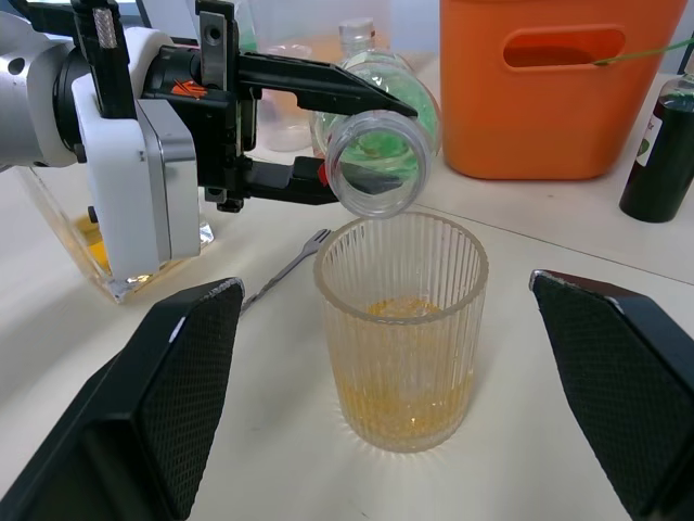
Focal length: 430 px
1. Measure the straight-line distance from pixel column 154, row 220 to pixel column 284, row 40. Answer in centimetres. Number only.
42.7
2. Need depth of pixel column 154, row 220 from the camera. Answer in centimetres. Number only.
13.6
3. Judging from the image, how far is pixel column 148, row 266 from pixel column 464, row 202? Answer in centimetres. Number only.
27.7
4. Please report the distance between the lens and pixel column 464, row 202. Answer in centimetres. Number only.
35.9
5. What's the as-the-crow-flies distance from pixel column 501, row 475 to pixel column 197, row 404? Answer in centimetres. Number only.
16.7
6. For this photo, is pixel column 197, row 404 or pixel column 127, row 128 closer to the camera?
pixel column 197, row 404
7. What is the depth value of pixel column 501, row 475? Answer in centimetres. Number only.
18.9
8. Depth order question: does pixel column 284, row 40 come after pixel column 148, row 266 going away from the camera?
Yep
